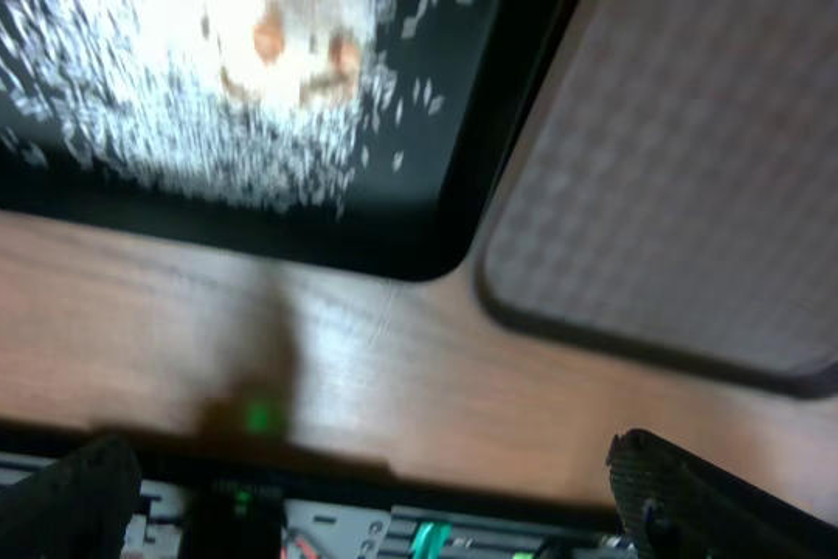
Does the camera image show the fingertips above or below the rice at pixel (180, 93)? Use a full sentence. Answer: In the camera image, the fingertips are below the rice at pixel (180, 93).
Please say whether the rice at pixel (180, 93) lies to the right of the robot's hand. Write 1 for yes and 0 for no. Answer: 0
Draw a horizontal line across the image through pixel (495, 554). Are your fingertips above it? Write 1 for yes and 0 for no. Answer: 1.
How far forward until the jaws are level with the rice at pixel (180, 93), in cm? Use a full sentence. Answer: Projected onto the approach axis, the distance from the fingertips to the rice at pixel (180, 93) comes to 16.6 centimeters.
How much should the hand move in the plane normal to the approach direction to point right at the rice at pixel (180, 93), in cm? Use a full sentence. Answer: The in-plane displacement from the gripper axis to the rice at pixel (180, 93) amounts to 8.4 centimeters left and 4.8 centimeters up.
